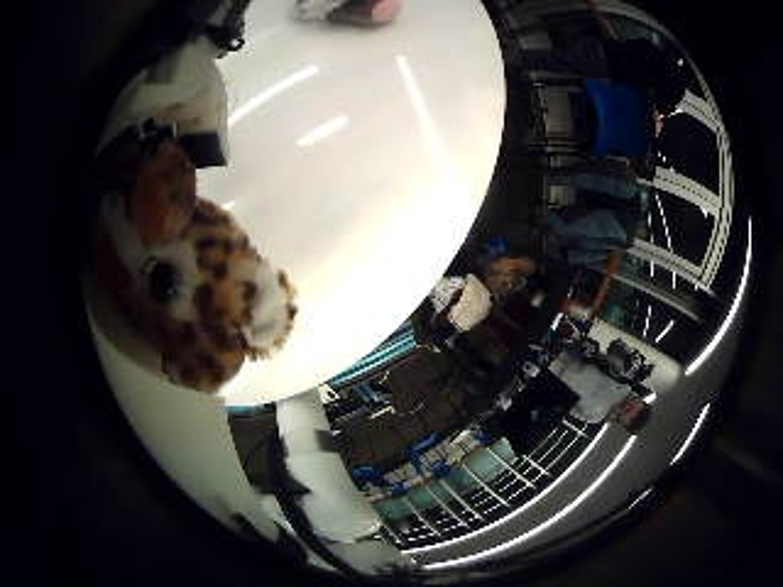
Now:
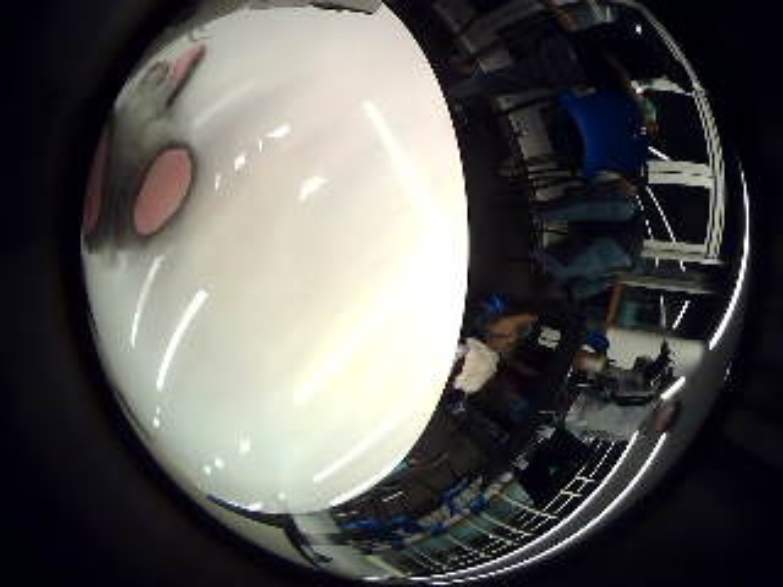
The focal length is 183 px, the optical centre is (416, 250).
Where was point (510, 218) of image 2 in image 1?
[522, 182]
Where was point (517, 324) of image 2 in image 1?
[515, 266]
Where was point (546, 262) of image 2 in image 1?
[548, 218]
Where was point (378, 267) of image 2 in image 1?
[462, 92]
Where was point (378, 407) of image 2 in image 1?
[441, 183]
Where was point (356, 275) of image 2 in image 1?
[453, 89]
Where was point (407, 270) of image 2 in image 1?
[474, 102]
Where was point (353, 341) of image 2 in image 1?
[444, 119]
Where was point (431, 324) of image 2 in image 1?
[481, 142]
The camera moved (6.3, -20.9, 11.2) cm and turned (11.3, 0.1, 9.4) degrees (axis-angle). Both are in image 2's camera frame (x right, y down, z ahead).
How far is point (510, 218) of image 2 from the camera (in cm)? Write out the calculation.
Same point in image 1: (522, 182)
Lens distortion: too large to triangulate
Estimated depth ≈ 162.9 cm
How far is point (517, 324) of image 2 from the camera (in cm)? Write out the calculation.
Same point in image 1: (515, 266)
Lens distortion: too large to triangulate
Estimated depth ≈ 87.4 cm
